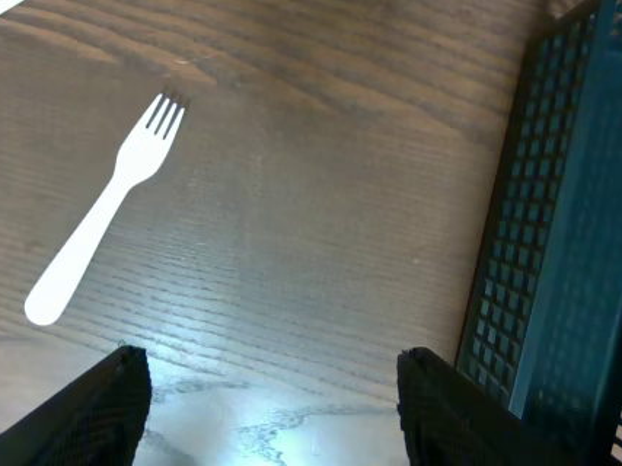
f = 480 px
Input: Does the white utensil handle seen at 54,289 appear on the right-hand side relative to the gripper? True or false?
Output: false
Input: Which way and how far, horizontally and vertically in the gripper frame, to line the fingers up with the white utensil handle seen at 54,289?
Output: To center the white utensil handle seen at 54,289 on the tool axis, the gripper moves 0.132 m left and 0.104 m down.
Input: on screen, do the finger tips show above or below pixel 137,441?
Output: The finger tips appear above pixel 137,441 in the frame.
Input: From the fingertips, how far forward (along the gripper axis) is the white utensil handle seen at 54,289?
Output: The forward distance from the fingertips along the approach axis to the white utensil handle seen at 54,289 is 0.170 m.
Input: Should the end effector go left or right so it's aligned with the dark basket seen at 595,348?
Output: The lateral correction needed for the dark basket seen at 595,348 is to the right.
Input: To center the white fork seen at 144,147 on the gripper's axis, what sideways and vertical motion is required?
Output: Aligning the claw with the white fork seen at 144,147 in the gripper frame takes 0.075 m left and 0.024 m down.
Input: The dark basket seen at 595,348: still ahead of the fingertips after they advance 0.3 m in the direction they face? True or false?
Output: false
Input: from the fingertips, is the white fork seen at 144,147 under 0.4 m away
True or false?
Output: true
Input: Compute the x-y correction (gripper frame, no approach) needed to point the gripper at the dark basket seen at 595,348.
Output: The in-plane displacement from the gripper axis to the dark basket seen at 595,348 amounts to 0.216 m right and 0.149 m down.
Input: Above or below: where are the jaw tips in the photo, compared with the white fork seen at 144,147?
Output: In the photo, the jaw tips are below the white fork seen at 144,147.
